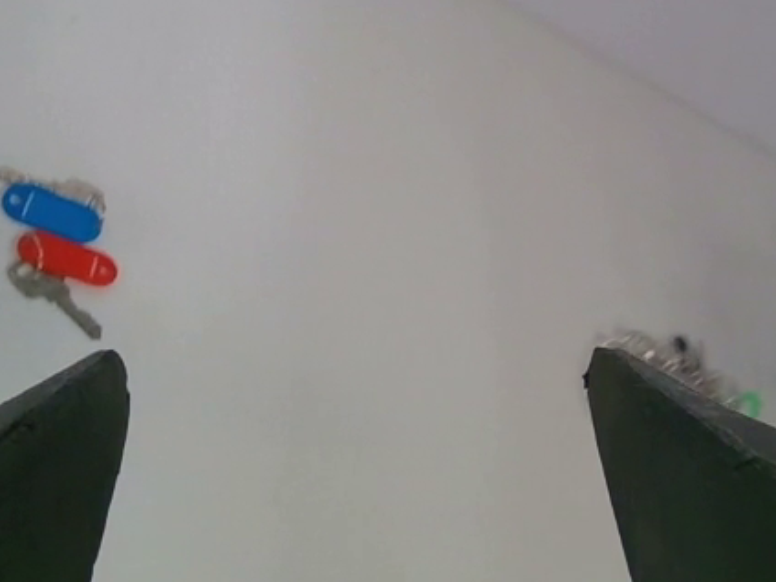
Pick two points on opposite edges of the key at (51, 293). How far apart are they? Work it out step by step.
Actual size ≈ 4.7 cm
Edges: (9, 266), (94, 320)
Size in the image = √((94 - 9)² + (320 - 266)²) = 101 px
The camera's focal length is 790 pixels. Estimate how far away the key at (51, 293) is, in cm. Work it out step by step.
Depth = focal length · actual size / size in the image = 790 · 4.7 / 101 = 36.8 cm
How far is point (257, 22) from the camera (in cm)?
55.2
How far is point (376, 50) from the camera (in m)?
0.609
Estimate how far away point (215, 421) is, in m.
0.393
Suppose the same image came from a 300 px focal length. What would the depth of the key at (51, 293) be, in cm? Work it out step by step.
Depth = focal length · actual size / size in the image = 300 · 4.7 / 101 = 14.0 cm
